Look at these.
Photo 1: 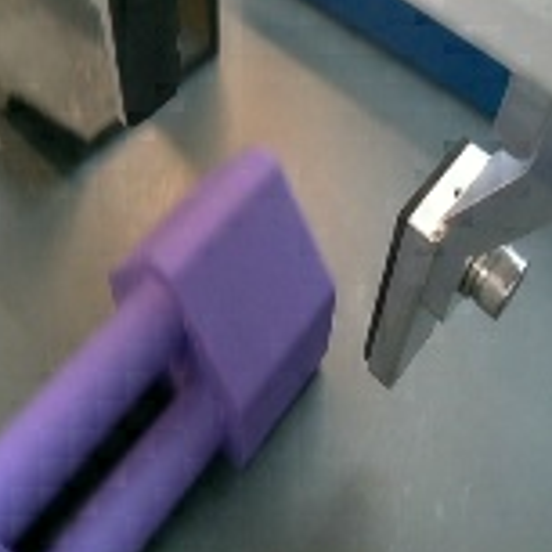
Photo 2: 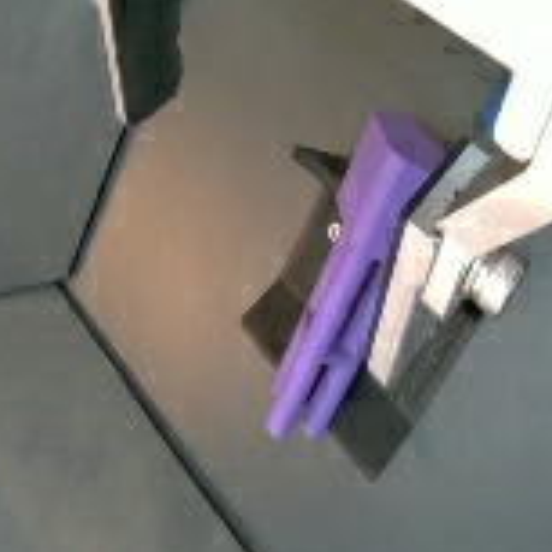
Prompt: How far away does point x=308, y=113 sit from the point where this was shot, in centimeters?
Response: 39.9

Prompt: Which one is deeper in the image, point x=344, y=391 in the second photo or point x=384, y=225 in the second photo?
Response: point x=344, y=391 in the second photo

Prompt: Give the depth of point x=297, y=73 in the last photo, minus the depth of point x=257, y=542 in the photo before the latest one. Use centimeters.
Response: 25.2

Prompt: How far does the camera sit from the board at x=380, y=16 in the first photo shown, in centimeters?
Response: 26.5

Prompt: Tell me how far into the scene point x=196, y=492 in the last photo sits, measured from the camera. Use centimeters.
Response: 44.5

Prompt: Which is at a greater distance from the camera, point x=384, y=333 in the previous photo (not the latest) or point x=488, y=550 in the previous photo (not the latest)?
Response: point x=488, y=550 in the previous photo (not the latest)

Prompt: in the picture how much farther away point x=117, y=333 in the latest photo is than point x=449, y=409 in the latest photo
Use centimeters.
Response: 12.5

